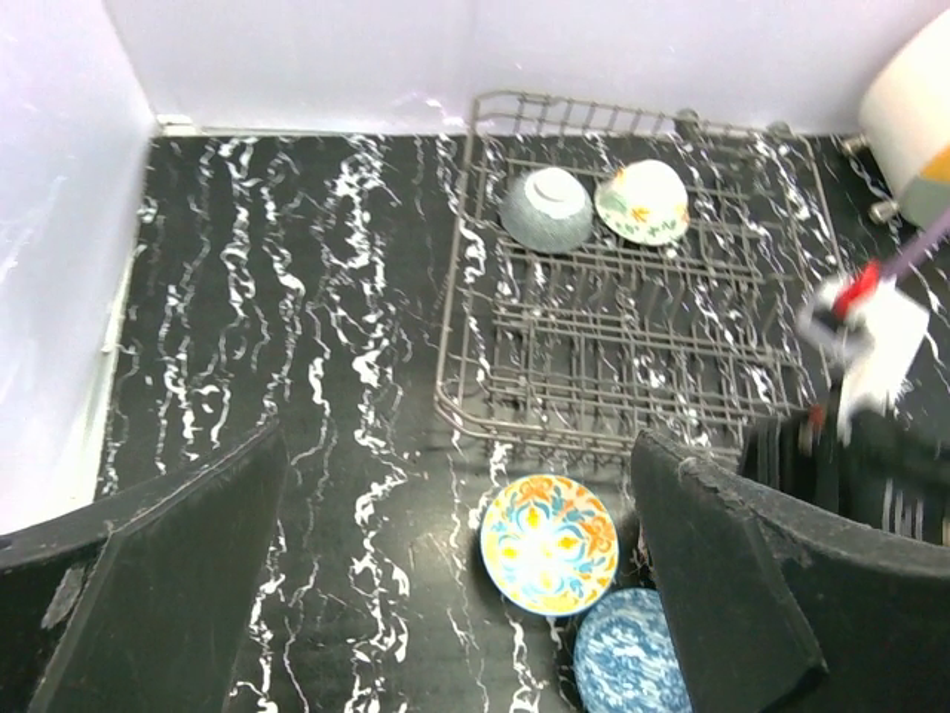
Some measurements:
**Width across the orange-green floral bowl at (549, 534), please. Answer in cm. Reply in plain English.**
The width of the orange-green floral bowl at (549, 534) is 12.0cm.

**Calculate the distance from the grey bowl at (555, 233) to the orange-green floral bowl at (549, 534). Answer in cm. Reply in plain English.**
The 3D distance between the grey bowl at (555, 233) and the orange-green floral bowl at (549, 534) comes to 34.1cm.

**Estimate the grey bowl at (555, 233)'s real width, not how big it looks in the image. Answer in cm. Reply in plain English.**
The grey bowl at (555, 233) is roughly 11.3cm across.

